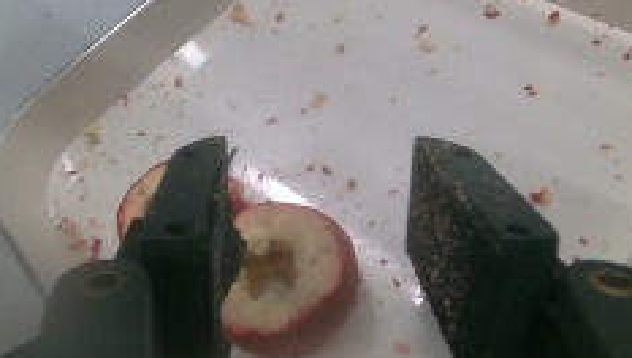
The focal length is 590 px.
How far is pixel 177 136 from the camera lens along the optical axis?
0.538 feet

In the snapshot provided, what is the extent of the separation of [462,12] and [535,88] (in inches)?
1.29

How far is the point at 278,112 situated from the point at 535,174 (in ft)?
0.218

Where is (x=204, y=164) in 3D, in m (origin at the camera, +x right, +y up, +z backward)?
(-0.017, 0.002, -0.090)

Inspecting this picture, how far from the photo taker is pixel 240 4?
0.188 metres

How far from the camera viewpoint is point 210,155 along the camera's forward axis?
0.303 feet

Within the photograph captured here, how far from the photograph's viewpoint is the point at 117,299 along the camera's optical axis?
63 millimetres

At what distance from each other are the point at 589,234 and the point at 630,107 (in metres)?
0.034

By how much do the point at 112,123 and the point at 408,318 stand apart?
10.5 cm

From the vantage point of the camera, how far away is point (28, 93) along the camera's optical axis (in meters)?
0.195

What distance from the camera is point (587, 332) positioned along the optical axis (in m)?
0.063

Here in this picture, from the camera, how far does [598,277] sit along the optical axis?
0.230 ft

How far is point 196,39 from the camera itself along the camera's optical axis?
0.184 m

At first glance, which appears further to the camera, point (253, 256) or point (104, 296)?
point (253, 256)

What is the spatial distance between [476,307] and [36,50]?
190 millimetres

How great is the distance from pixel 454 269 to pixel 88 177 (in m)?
0.117

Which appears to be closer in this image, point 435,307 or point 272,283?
point 435,307

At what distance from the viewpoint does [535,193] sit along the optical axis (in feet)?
0.428

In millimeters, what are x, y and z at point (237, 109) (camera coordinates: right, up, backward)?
(-22, 20, -164)

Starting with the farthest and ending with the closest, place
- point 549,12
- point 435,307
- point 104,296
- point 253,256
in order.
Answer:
point 549,12 > point 253,256 > point 435,307 > point 104,296

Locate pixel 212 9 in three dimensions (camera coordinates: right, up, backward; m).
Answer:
(-0.034, 0.055, -0.187)

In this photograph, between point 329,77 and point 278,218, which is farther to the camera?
point 329,77

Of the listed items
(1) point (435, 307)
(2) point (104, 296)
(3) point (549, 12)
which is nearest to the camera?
(2) point (104, 296)
